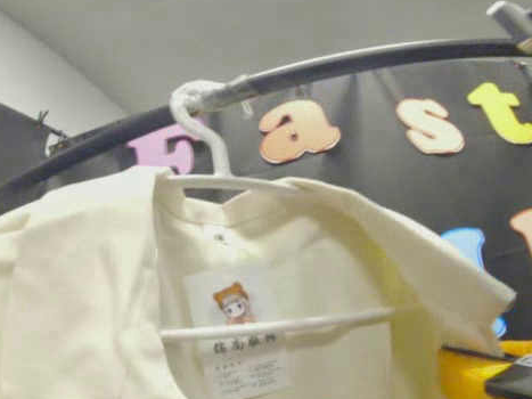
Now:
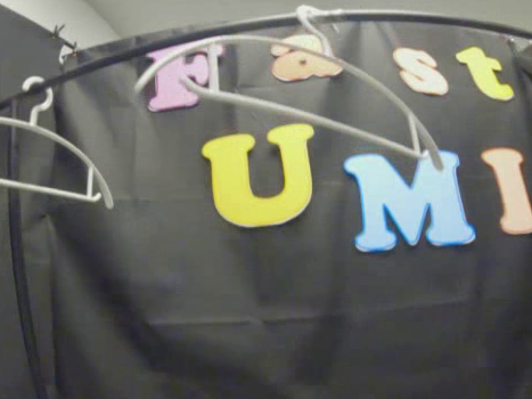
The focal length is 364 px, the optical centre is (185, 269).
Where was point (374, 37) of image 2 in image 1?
[373, 91]
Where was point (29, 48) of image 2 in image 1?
[10, 141]
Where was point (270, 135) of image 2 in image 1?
hidden
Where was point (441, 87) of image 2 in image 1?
[455, 142]
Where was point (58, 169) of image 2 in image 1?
hidden
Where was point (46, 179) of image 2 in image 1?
hidden
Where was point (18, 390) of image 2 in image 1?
out of view
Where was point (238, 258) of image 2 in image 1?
hidden
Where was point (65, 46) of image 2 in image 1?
[52, 134]
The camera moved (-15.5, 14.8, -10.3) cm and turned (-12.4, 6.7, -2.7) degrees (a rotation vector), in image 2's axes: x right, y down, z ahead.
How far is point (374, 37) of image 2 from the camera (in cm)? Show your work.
In image 1: (373, 91)
Lens distortion: too large to triangulate
Estimated depth ≈ 82.9 cm
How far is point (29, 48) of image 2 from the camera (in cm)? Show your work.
In image 1: (10, 141)
Lens distortion: too large to triangulate
Estimated depth ≈ 106.5 cm
